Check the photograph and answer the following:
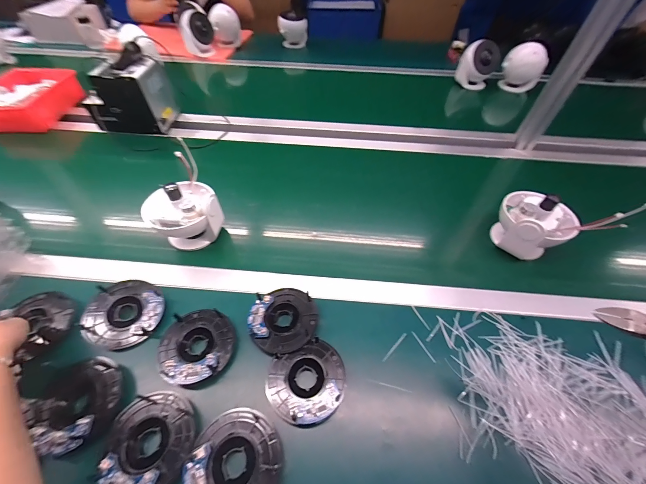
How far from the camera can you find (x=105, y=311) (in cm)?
40.1

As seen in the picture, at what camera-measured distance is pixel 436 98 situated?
1106mm

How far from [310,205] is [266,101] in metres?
0.770

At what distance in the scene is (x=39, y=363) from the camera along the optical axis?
1.227 feet

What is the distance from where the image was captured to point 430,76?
111.3cm

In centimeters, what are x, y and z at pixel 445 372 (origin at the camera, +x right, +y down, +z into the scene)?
(17.3, 18.5, 38.3)

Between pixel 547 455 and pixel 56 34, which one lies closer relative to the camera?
pixel 547 455

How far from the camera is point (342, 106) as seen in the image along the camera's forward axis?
1491 millimetres

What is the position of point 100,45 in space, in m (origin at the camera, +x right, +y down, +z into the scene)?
(-0.952, -0.842, 1.159)

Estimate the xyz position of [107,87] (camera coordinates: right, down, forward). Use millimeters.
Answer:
(-537, -383, 674)

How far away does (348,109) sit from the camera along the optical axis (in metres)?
1.481

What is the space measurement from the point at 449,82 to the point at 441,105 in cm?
8.4

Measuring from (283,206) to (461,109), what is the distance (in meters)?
0.816

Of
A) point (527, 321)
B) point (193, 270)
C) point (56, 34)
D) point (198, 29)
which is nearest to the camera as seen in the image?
point (527, 321)

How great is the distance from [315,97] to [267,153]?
622 millimetres

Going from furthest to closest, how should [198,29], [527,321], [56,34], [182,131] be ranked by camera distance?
1. [56,34]
2. [198,29]
3. [182,131]
4. [527,321]

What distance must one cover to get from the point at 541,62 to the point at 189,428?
1326 mm

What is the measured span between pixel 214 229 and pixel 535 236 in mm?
550

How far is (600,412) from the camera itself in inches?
14.20

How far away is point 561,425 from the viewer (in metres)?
0.346

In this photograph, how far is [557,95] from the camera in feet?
2.037

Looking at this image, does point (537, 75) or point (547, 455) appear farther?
point (537, 75)

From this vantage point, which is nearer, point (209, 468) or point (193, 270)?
point (209, 468)
